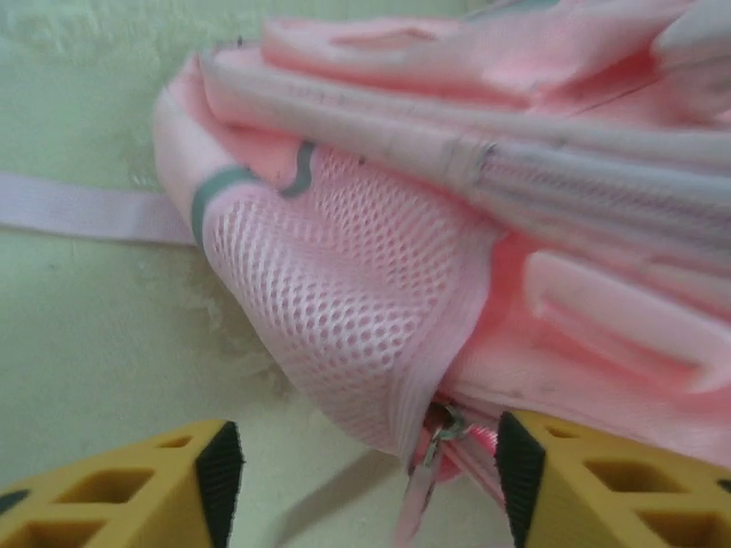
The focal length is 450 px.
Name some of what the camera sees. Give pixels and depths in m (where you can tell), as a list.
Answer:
- speckled beige table (102, 344): 0.184 m
- student bag (377, 264)
- flat pink strap (81, 207): 0.203 m

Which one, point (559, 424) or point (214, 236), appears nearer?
point (559, 424)

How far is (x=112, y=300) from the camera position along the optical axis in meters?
0.192

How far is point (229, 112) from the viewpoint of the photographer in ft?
0.533

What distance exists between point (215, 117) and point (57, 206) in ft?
0.307

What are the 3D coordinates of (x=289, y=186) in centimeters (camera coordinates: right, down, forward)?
(-2.4, -2.9, 15.2)

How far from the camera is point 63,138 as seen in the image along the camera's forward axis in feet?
0.701

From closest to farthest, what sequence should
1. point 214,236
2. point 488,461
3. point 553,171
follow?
point 553,171, point 488,461, point 214,236

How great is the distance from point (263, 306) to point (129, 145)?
6.08 inches

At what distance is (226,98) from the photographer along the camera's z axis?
0.529 feet

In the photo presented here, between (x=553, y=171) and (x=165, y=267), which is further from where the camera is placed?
(x=165, y=267)

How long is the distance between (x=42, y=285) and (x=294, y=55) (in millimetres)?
140

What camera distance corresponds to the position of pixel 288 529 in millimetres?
181

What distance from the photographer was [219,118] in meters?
0.166

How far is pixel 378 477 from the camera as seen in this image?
20.3cm

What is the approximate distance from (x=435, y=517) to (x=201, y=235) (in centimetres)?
16.4

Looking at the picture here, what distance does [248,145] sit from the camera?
162 millimetres

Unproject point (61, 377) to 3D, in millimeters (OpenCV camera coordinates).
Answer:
(-118, 42, 174)
